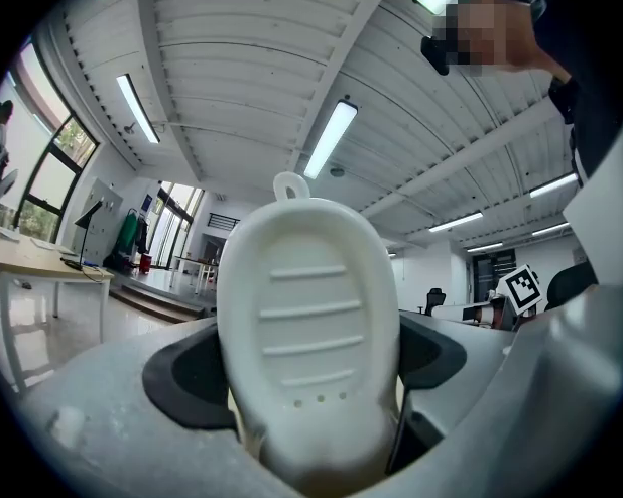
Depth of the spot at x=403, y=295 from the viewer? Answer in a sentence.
Measured from the camera, the spot at x=403, y=295 is 4.847m away.
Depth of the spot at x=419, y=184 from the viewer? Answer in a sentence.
Measured from the camera, the spot at x=419, y=184 is 1.928m away.
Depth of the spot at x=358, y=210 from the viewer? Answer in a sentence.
Measured from the camera, the spot at x=358, y=210 is 3.375m away.
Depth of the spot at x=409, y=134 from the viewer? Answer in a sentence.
Measured from the camera, the spot at x=409, y=134 is 1.340m away.
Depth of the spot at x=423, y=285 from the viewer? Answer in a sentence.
Measured from the camera, the spot at x=423, y=285 is 4.268m away.
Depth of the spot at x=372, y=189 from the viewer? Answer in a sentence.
Measured from the camera, the spot at x=372, y=189 is 2.534m away.
